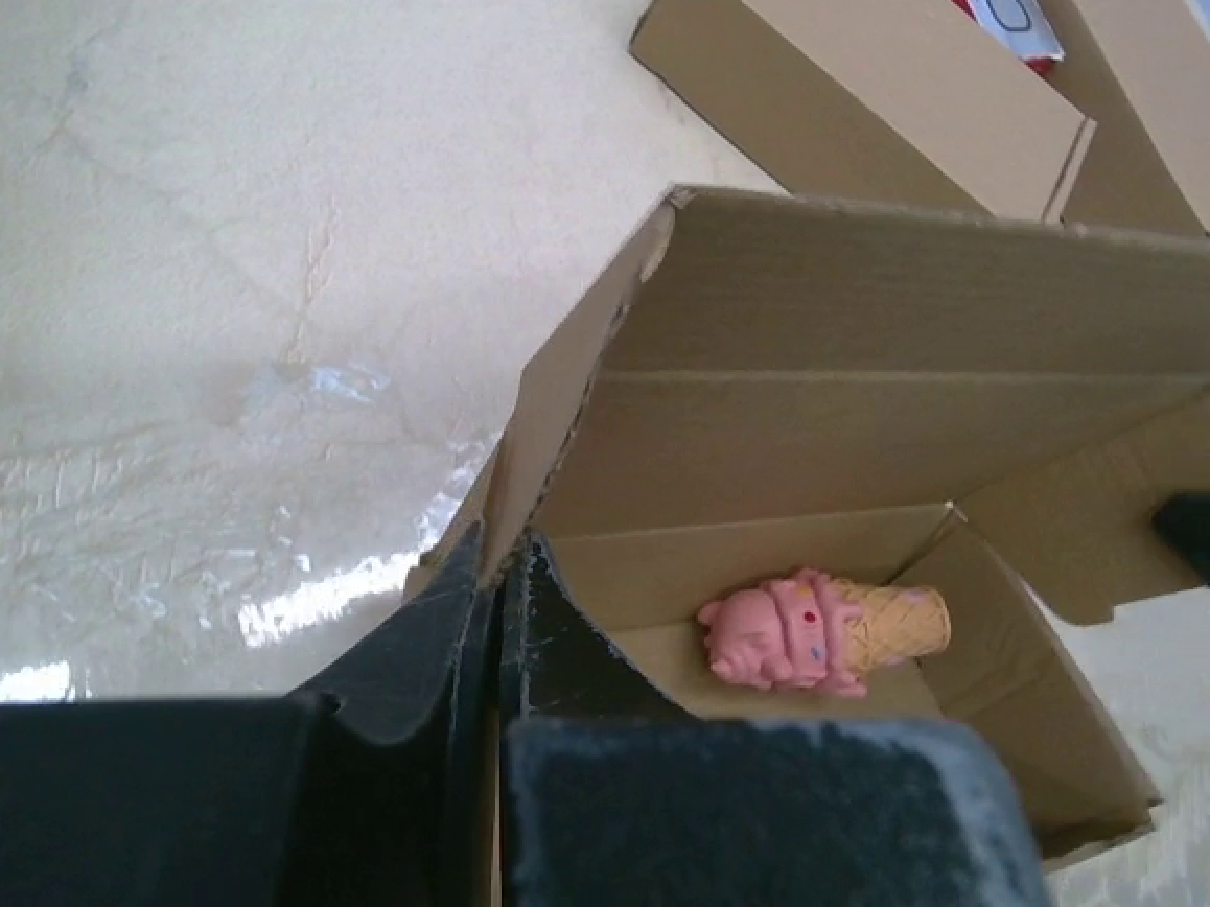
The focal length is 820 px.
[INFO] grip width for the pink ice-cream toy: 34 mm
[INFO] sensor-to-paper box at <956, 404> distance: 163 mm
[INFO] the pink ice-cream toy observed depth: 235 mm
